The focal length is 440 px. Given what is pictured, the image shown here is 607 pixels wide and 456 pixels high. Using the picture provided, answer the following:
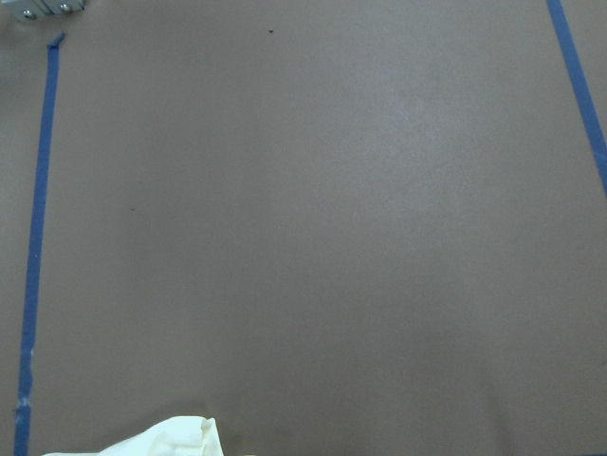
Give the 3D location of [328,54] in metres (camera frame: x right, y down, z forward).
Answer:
(0.019, -0.133, 0.340)

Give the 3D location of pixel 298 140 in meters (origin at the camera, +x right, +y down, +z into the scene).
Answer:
(-0.005, -0.063, 0.322)

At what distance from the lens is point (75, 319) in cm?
30.2

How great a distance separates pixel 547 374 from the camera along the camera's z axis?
25.8cm

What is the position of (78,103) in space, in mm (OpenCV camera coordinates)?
(-183, -100, 355)

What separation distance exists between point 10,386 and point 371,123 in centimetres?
30.7

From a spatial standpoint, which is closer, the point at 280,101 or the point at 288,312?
the point at 288,312

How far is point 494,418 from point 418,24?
28.1cm

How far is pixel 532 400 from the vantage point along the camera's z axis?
0.838 feet

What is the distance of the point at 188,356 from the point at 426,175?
7.89 inches

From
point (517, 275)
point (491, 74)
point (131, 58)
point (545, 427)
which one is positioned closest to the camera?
point (545, 427)

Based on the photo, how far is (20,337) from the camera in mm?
302

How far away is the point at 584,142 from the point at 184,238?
0.927 ft

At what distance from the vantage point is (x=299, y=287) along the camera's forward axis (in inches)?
11.44

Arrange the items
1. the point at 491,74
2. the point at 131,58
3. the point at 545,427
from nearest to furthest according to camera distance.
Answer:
the point at 545,427, the point at 491,74, the point at 131,58

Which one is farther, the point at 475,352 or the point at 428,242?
the point at 428,242

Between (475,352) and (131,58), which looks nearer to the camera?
(475,352)

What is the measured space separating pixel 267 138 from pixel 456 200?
0.14m

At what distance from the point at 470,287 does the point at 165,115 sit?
255mm

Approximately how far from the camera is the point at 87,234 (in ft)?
1.05

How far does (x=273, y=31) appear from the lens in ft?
1.16

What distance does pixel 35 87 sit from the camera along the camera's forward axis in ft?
1.20

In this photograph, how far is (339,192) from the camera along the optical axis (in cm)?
30.6
